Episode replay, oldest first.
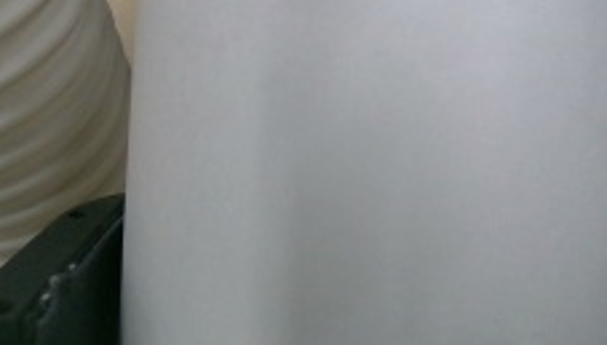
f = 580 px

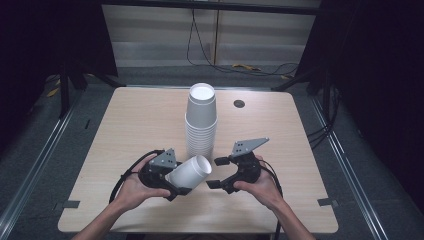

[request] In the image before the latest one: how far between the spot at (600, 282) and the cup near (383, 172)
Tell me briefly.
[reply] roughly 28 mm
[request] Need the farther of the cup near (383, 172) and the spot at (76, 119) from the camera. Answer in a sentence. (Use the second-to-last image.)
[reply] My answer is the spot at (76, 119).
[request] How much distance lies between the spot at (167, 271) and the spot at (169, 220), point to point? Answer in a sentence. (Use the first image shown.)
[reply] The distance is about 6 mm.
